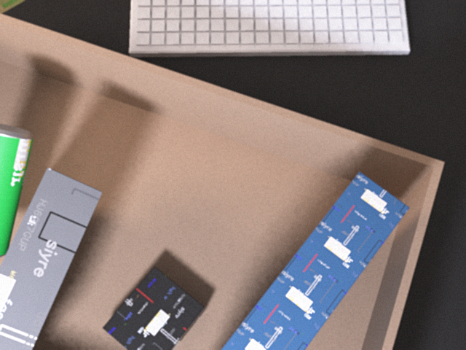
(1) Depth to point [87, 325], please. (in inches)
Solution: 29.6 inches
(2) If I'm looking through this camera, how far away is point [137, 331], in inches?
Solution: 28.5 inches
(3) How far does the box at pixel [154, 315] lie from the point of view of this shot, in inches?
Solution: 28.7 inches
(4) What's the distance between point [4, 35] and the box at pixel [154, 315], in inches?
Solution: 14.4 inches
